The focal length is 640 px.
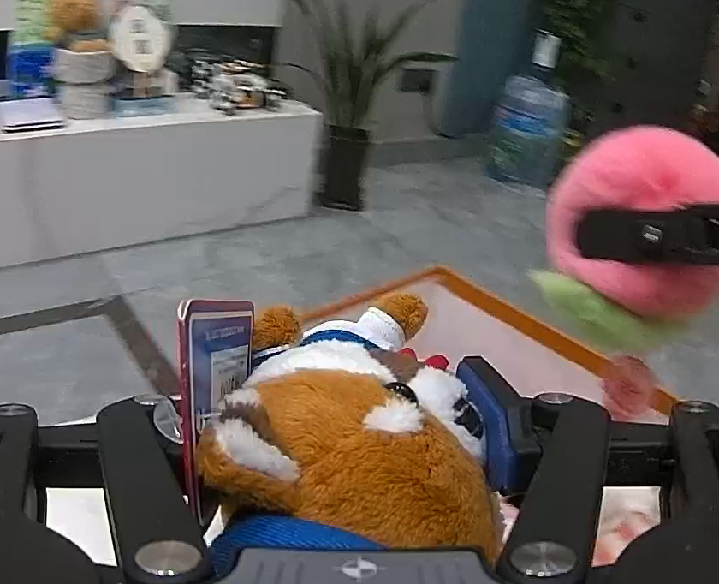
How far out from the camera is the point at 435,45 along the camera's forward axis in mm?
2106

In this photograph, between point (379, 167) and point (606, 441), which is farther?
point (379, 167)

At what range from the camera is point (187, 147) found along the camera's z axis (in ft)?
4.683

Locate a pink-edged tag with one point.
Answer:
[219,366]

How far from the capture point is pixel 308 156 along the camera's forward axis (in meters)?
1.663

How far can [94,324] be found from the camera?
46.27 inches

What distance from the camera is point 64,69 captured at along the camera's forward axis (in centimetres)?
125.1

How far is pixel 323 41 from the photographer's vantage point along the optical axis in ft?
5.522

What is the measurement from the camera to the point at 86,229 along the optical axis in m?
1.361

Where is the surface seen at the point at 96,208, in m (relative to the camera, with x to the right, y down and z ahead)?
(-0.597, -0.179, 1.356)

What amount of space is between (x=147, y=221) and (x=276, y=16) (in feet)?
2.300

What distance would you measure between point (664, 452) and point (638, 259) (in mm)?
121

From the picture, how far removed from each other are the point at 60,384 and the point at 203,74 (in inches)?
36.59

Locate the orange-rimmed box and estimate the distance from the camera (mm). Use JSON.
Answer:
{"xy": [520, 320], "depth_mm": 449}

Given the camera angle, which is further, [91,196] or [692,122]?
[692,122]

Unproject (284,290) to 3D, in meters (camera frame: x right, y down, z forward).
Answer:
(-0.166, -0.002, 1.419)

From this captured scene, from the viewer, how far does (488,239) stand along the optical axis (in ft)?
6.046

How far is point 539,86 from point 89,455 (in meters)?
2.267

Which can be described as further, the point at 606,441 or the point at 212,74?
the point at 212,74
